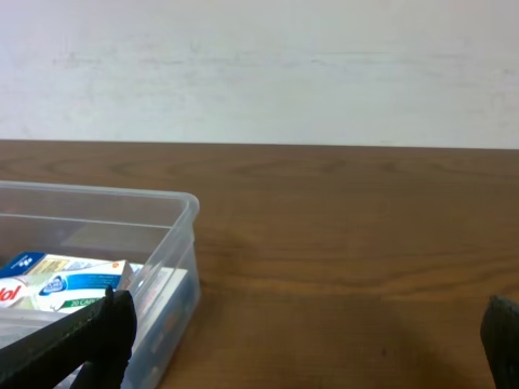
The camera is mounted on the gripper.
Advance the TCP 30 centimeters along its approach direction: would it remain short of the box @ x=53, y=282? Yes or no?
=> no
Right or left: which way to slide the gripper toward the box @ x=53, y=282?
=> left
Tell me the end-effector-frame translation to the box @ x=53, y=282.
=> left by 17.8 centimeters, then down by 8.6 centimeters, then forward by 12.1 centimeters
